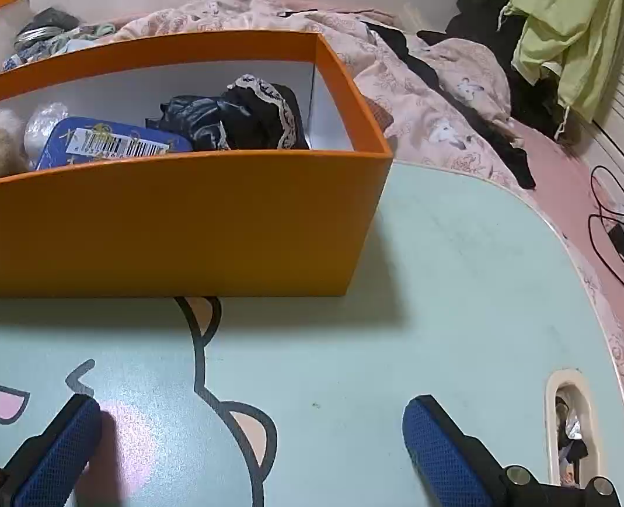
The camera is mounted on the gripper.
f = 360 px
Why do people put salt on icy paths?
Salt lowers the freezing point of water, which helps the ice melt.

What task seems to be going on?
The gripper seems to be picking items from, or placing them into, an open container, though it isn't holding anything yet.

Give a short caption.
Orange box on a pale cartoon-print table

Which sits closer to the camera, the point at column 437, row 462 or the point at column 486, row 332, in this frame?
The point at column 437, row 462.

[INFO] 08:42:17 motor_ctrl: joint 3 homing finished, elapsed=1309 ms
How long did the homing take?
The homing took 1309 ms.

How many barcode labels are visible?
There is one barcode label visible.

